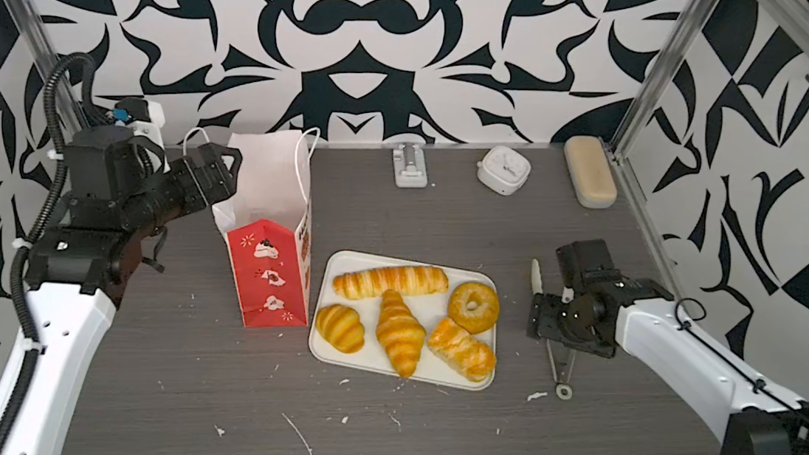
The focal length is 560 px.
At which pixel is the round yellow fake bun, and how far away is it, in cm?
(342, 327), 90.8 cm
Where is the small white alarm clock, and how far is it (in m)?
(503, 168), 1.153 m
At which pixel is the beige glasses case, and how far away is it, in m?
(593, 181), 1.125 m
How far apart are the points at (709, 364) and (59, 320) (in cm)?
57.0
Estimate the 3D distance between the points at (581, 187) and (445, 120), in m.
0.31
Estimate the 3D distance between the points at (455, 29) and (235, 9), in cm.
41.4
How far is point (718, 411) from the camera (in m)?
0.48
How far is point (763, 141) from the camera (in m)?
0.87
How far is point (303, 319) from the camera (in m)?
0.95
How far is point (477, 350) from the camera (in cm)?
88.8
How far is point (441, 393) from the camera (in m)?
0.89
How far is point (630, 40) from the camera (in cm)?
109.2
